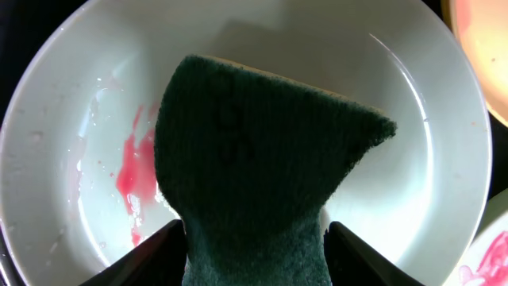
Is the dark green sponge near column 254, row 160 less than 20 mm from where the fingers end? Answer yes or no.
No
